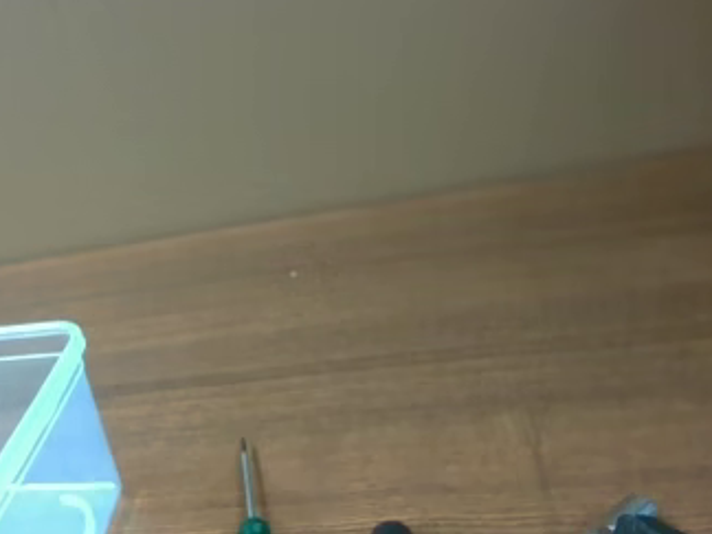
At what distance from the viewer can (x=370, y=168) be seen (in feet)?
2.05

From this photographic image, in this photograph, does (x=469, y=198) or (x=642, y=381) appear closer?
(x=642, y=381)

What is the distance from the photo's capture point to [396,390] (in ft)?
1.33

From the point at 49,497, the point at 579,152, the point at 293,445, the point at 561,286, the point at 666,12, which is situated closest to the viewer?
the point at 49,497

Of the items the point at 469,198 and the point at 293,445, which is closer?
the point at 293,445

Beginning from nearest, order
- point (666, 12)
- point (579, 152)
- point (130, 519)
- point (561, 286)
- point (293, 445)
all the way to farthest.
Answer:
point (130, 519) < point (293, 445) < point (561, 286) < point (666, 12) < point (579, 152)

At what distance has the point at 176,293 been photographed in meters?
0.54

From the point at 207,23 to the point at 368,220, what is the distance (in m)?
0.20

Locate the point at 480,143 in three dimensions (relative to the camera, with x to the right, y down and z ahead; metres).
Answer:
(0.101, -0.103, 0.619)

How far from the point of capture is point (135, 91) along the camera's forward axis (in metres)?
0.58

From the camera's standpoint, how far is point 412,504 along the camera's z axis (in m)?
0.33

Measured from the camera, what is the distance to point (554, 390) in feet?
1.28

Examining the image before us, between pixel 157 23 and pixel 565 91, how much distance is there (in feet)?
1.09

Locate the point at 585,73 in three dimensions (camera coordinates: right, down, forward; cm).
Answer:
(17.9, -15.3, 59.5)

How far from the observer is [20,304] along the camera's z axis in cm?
56.5

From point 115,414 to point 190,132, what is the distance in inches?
10.71

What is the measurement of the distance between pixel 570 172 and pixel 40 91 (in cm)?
45.1

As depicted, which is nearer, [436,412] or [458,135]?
[436,412]

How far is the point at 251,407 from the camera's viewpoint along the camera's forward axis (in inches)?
16.13

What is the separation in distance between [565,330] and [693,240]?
13.3cm

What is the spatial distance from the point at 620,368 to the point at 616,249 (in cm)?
13.3

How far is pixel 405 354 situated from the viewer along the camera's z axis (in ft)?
1.43

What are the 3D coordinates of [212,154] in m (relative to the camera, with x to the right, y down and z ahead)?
(-0.125, -0.097, 0.609)
